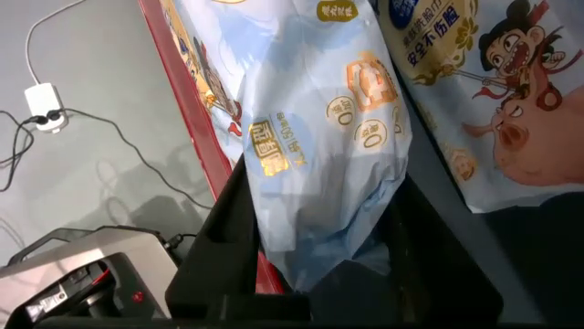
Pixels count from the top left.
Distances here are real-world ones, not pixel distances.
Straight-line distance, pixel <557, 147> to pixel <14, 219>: 141.3cm.
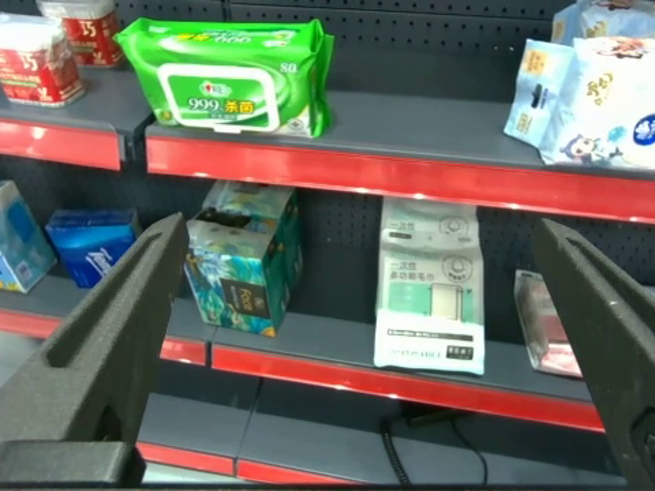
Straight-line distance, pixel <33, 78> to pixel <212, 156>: 22.0cm.
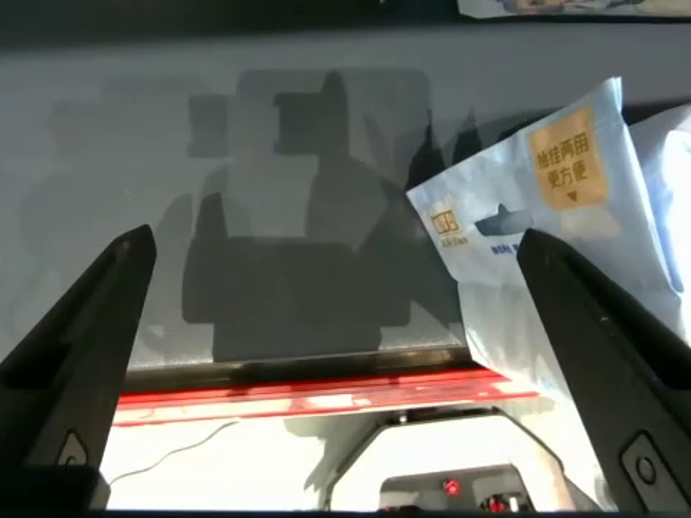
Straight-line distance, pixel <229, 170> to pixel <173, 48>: 5.6cm.
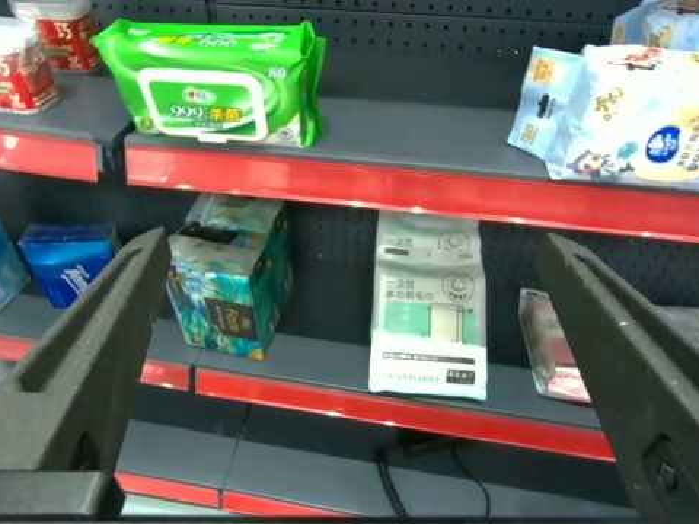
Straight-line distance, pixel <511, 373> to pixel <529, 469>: 37.1cm.
